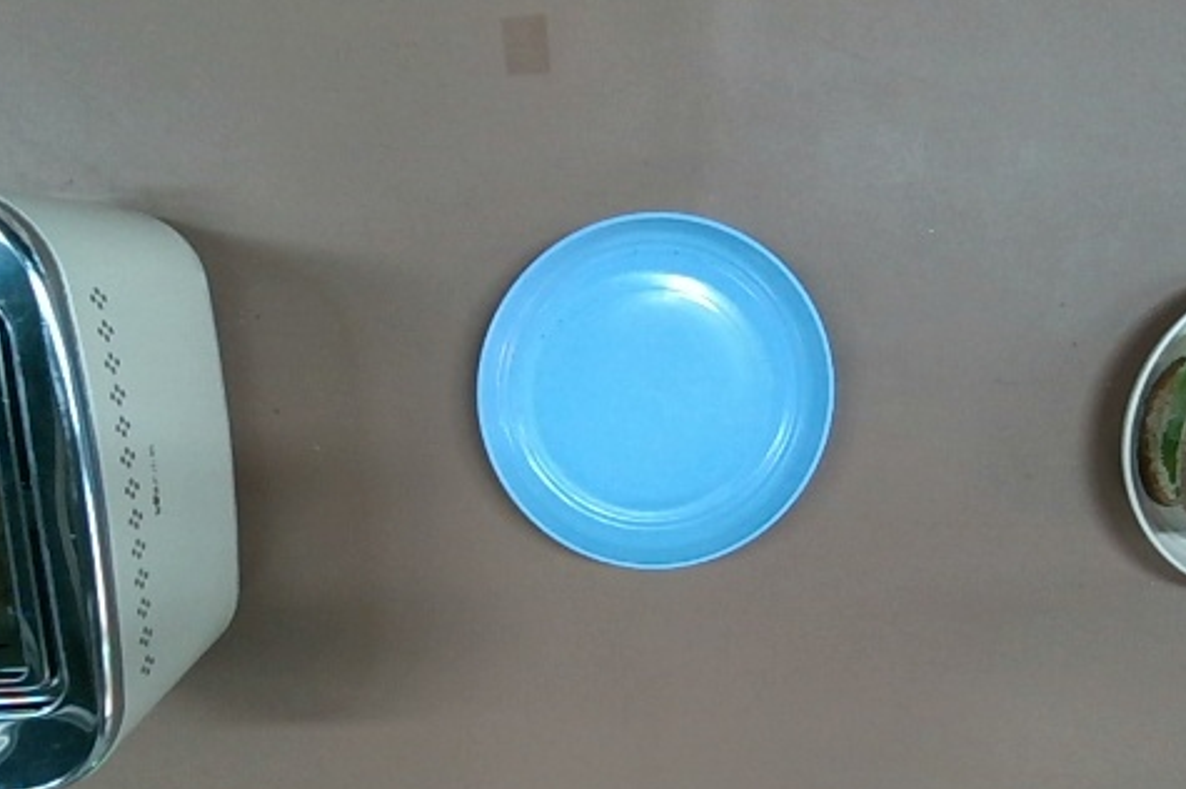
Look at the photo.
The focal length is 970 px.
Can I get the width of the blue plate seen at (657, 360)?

19.8 cm

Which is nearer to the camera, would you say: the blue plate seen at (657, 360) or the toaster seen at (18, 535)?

the toaster

